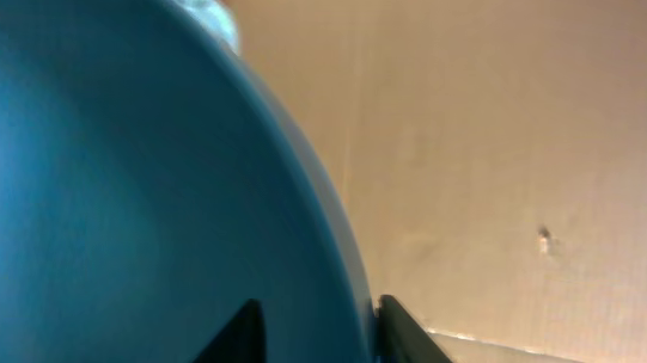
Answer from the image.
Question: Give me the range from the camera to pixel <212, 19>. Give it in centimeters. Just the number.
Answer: 30.0

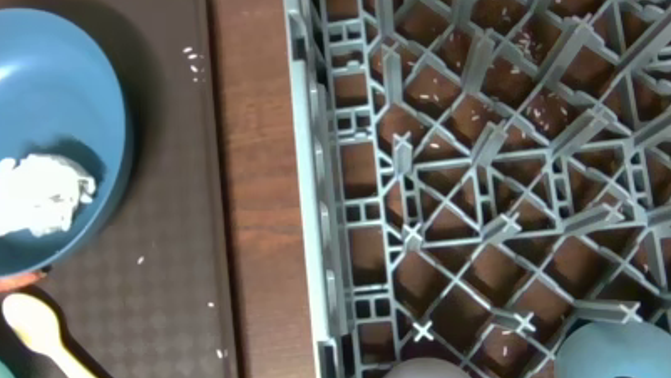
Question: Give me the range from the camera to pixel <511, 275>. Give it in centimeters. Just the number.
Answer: 37.1

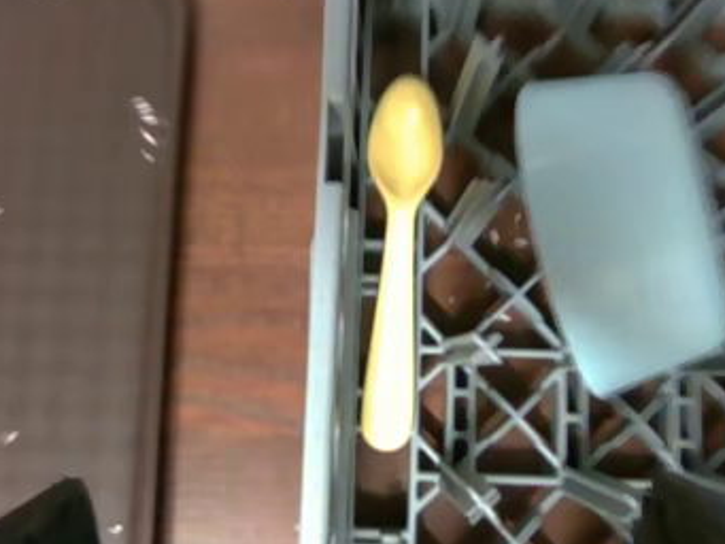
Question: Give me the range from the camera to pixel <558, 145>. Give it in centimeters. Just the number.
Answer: 21.8

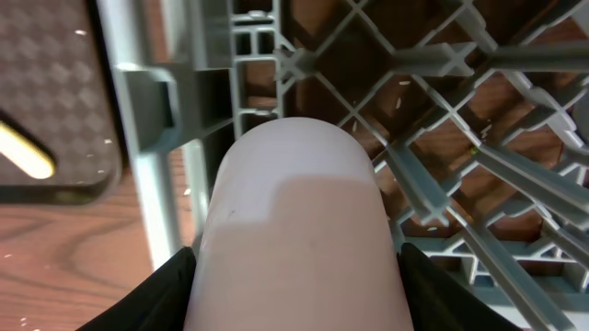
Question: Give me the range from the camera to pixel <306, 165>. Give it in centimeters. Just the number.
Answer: 9.0

